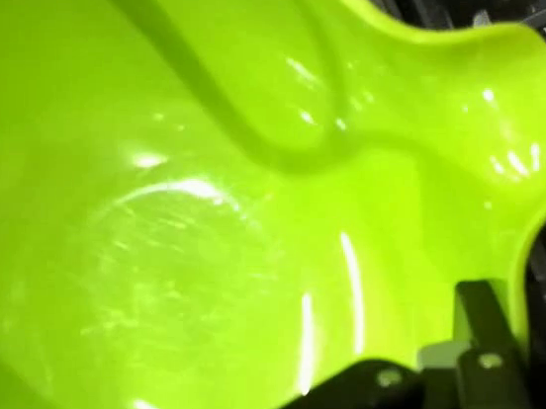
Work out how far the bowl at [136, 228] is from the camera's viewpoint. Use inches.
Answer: 8.6 in
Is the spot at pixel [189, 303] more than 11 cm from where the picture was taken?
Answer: yes
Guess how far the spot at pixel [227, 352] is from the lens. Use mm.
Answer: 214 mm
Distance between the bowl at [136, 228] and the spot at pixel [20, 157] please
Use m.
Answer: 0.036 m
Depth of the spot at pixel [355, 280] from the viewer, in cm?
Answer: 20.8 cm
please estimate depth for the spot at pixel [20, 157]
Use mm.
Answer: 212 mm
